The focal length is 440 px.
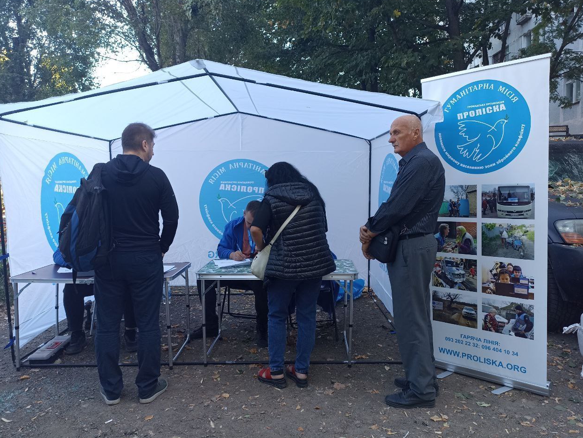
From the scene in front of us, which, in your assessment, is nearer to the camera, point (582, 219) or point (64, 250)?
point (64, 250)

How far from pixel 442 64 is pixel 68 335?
25.6ft

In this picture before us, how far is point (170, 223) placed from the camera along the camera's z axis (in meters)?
3.00

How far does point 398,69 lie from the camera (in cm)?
854

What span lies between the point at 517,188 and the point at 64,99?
341 cm

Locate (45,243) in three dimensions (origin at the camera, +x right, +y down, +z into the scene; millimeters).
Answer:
(-2571, 261, 4587)

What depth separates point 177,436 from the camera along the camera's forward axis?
264 cm

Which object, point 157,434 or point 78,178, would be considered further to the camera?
point 78,178

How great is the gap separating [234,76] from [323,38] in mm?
8146

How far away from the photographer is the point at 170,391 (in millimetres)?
3236

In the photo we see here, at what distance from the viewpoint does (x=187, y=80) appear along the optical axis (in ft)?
11.7

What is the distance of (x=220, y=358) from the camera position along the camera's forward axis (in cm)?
388

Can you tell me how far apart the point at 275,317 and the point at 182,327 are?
81.5 inches

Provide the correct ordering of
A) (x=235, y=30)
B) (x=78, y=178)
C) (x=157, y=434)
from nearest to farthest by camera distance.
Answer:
1. (x=157, y=434)
2. (x=78, y=178)
3. (x=235, y=30)

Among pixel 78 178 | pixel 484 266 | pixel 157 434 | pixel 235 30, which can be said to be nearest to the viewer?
pixel 157 434

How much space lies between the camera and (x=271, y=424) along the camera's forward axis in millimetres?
2774

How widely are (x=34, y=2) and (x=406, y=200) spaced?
16.1 m

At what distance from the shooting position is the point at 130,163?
284 cm

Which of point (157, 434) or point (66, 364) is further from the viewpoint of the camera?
point (66, 364)

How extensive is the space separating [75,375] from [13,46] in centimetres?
1660

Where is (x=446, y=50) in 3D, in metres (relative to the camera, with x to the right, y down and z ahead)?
(2.88, -3.13, 8.19)

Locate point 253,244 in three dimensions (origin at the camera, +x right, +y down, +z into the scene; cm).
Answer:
(-38, 26, 437)

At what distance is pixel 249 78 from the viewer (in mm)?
3335
